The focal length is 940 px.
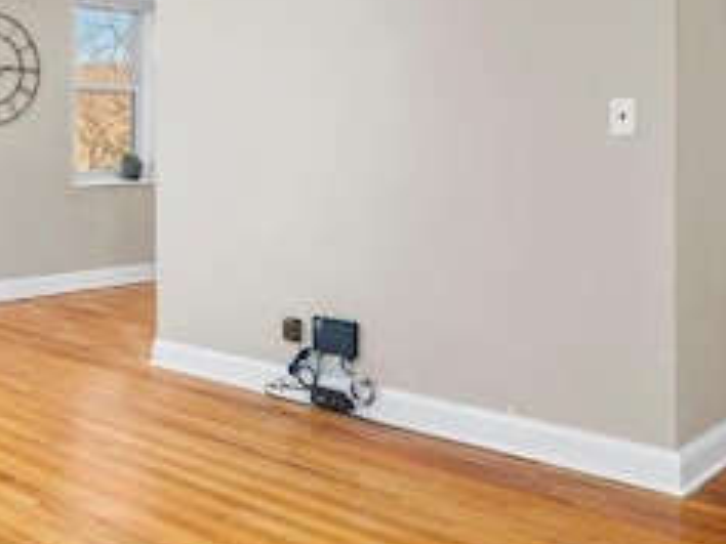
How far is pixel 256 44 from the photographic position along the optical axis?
168 inches

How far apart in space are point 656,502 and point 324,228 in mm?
1631

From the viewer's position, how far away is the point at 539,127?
11.6ft

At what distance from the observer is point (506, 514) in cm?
312

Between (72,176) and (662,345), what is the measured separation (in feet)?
15.6

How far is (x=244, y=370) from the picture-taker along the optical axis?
447 cm

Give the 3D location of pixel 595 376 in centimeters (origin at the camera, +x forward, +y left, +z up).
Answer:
(351, -76, -34)

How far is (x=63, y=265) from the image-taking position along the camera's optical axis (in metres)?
6.83

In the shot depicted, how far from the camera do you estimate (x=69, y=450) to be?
347 cm

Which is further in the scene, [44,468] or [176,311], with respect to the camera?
[176,311]

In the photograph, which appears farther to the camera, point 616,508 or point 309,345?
point 309,345

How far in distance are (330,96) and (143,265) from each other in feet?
12.8

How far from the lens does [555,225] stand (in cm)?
355

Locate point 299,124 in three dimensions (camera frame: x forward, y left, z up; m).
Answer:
(4.16, 0.29, 0.66)

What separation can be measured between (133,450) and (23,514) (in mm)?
674

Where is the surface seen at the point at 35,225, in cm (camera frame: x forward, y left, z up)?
(659, 239, 33)

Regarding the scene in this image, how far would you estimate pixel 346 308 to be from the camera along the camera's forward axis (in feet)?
13.4

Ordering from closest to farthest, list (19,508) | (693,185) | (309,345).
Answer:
(19,508), (693,185), (309,345)

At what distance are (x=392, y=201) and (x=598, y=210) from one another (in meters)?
0.83

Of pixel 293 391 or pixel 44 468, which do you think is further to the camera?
pixel 293 391

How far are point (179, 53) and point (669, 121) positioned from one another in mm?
2364

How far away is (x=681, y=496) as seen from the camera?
3365 mm

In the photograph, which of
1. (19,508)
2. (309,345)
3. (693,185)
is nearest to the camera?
(19,508)
